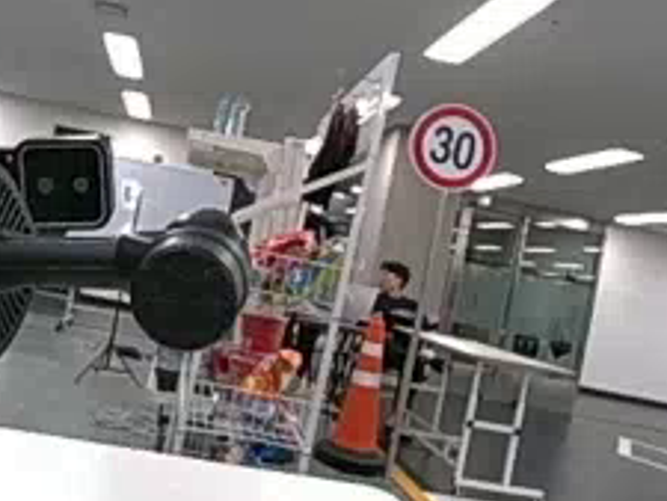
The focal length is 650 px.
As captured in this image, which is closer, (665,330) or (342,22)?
(342,22)

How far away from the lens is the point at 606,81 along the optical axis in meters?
4.681

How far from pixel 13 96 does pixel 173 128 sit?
1820mm

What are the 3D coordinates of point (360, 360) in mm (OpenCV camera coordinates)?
(125, 576, 3436)

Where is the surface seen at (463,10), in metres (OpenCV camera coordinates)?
(0.745, -1.413, 3.944)

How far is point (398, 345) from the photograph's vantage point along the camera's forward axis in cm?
418.3

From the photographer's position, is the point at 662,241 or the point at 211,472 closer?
the point at 211,472

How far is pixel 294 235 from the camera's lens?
129.7 centimetres

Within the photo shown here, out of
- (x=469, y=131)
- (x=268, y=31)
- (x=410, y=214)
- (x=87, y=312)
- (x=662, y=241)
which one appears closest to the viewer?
(x=469, y=131)

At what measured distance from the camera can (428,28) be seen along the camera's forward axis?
4.233m

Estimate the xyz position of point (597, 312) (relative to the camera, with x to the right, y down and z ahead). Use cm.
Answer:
(277.7, 67.1, 738.9)

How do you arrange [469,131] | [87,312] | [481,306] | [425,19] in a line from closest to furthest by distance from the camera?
1. [469,131]
2. [425,19]
3. [87,312]
4. [481,306]

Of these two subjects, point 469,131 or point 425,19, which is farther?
point 425,19

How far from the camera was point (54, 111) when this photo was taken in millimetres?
6815

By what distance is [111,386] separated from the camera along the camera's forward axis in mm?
3967

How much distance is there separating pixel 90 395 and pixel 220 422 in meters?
2.627

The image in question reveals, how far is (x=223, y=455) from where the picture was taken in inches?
55.71

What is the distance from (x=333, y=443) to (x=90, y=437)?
1268 mm

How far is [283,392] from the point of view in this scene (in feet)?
4.820

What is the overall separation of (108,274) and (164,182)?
6.016m

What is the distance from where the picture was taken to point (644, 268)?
7556 millimetres

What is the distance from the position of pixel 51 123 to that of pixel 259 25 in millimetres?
3487

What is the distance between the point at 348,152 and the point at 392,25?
313.6cm
